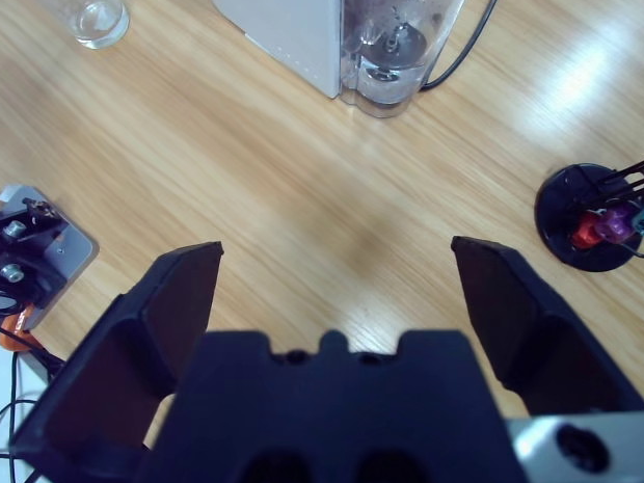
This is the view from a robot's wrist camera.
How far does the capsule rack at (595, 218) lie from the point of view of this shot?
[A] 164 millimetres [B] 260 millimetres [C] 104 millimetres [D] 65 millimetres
[B]
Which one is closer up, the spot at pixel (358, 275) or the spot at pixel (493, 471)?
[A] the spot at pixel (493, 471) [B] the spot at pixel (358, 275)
[A]
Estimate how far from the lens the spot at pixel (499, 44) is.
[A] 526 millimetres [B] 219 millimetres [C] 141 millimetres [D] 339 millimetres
[D]
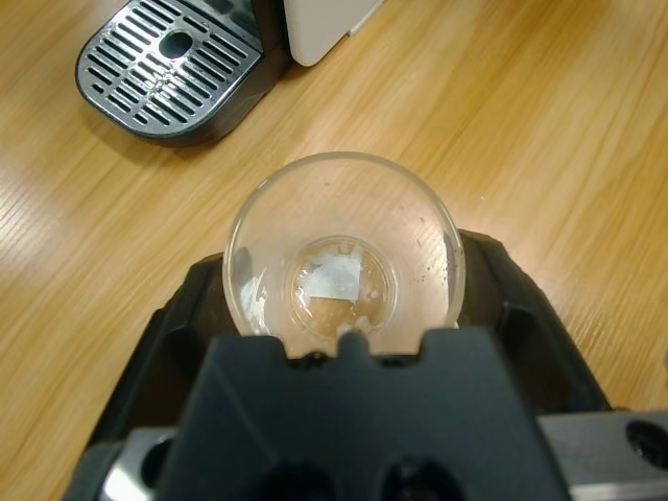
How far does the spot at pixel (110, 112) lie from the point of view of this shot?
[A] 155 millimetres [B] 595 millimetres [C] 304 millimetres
[A]
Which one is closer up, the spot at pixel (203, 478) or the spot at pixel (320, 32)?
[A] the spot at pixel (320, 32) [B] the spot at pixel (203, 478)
[B]
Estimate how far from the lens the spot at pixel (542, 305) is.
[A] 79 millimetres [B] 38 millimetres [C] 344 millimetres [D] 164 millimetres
[A]
